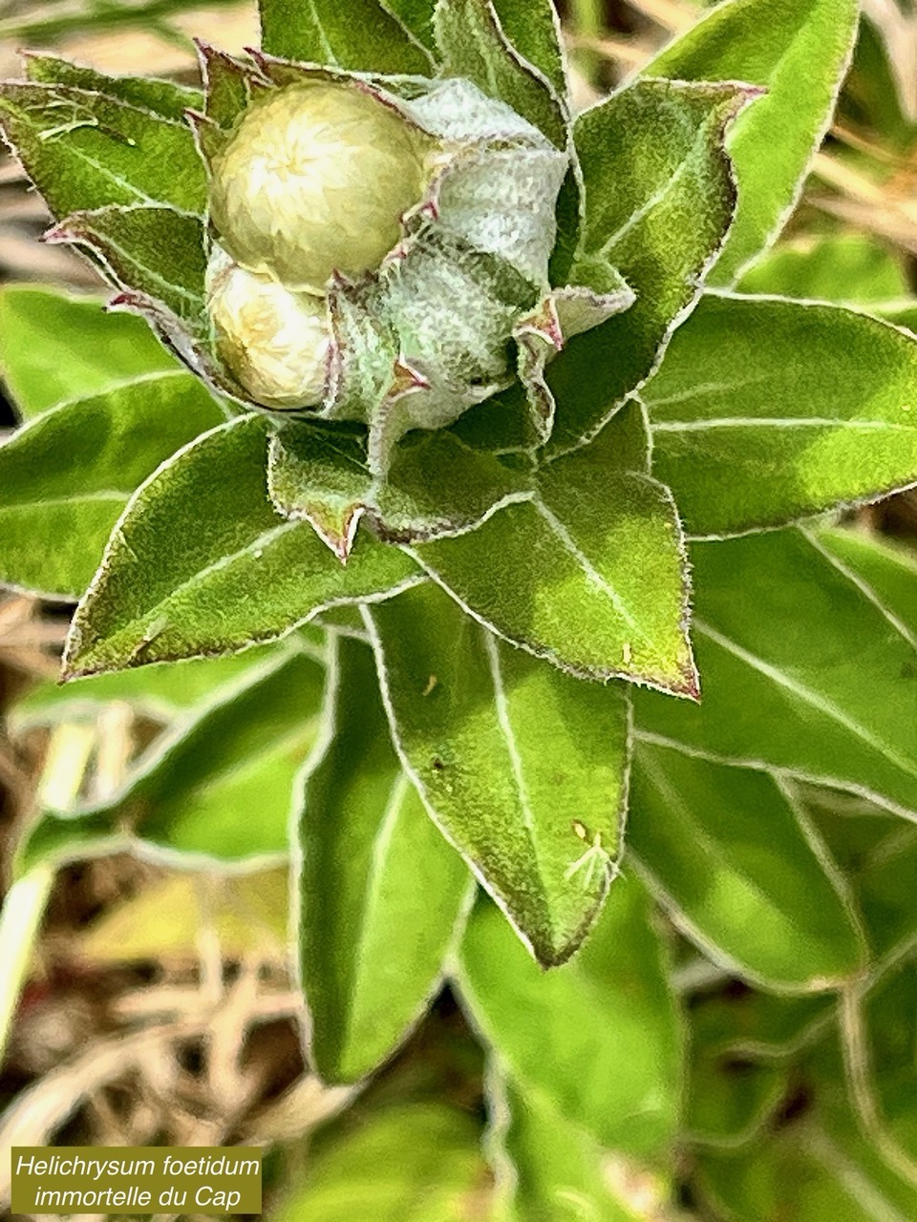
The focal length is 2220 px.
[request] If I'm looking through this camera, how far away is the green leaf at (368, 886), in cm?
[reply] Approx. 25.9 centimeters.
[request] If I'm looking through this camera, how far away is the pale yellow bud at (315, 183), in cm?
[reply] Approx. 18.8 centimeters.
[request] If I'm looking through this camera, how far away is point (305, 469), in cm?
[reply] Approx. 20.8 centimeters.
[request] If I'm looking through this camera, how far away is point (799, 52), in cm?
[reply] Approx. 23.8 centimeters.
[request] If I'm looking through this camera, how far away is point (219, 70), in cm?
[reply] Approx. 20.0 centimeters.
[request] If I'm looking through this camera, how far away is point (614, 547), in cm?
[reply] Approx. 21.4 centimeters.
